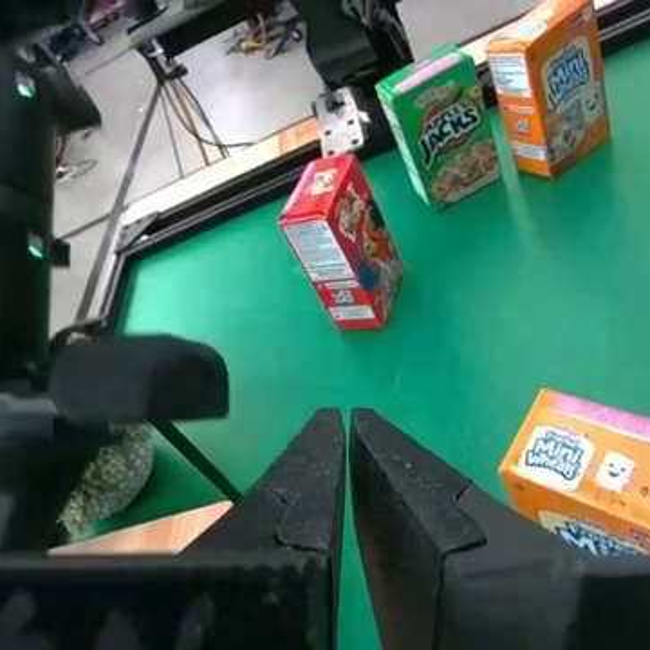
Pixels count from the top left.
longest extent of the red cereal box seen at [333, 226] ... 13.4 cm.
closer to camera (the orange box seen at [625, 481] vs the red cereal box seen at [333, 226]) ... The orange box.
